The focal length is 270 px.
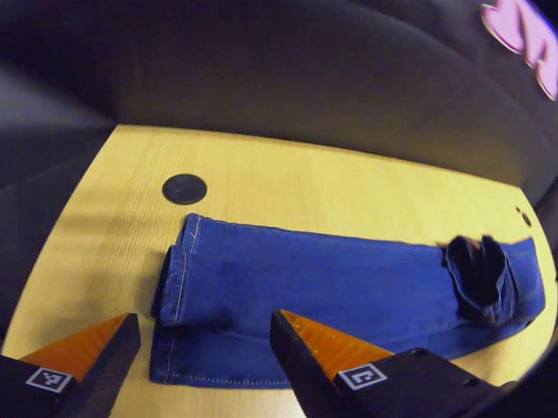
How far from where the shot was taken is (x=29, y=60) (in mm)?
162

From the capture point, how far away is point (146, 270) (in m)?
0.216

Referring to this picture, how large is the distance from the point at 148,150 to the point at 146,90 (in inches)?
3.90

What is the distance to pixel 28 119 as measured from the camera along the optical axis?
226mm

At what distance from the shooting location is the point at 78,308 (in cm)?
16.9

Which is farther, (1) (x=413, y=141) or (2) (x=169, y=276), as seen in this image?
(1) (x=413, y=141)

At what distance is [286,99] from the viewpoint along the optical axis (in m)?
0.309

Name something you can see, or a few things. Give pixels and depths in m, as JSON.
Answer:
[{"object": "wooden table", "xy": [273, 172], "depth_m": 0.355}]

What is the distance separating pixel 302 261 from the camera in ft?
0.851

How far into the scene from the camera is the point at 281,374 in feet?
0.572

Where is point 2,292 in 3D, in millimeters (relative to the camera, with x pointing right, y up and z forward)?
(-347, -141, 192)

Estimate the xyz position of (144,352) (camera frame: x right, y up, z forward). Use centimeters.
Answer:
(-9.5, -13.2, 16.4)

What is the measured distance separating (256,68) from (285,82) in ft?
0.133

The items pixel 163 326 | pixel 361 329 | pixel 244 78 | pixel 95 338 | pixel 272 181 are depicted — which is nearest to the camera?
pixel 95 338

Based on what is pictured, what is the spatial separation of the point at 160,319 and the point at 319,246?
0.173m

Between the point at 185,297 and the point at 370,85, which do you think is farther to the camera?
the point at 370,85

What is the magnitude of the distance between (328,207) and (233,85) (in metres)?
0.202

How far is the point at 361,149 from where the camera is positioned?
16.61 inches
